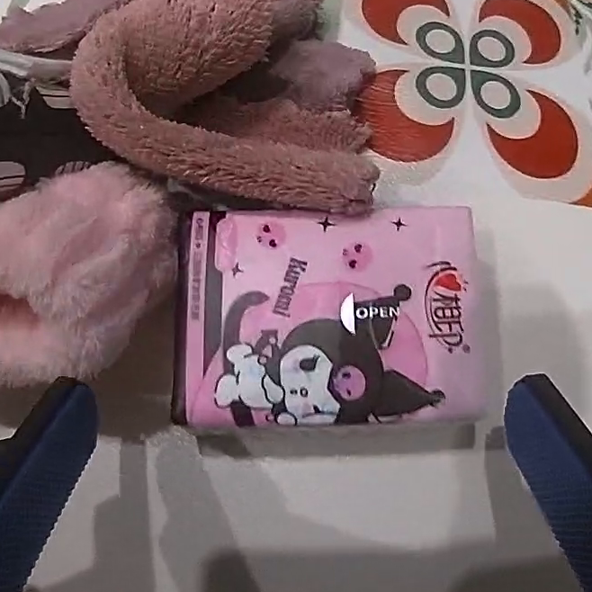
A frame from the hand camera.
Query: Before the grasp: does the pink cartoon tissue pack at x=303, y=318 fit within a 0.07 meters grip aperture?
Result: yes
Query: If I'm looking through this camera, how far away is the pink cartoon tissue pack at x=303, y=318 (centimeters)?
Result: 11.9 centimeters
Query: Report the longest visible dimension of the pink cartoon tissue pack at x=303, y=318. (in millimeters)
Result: 67 millimeters
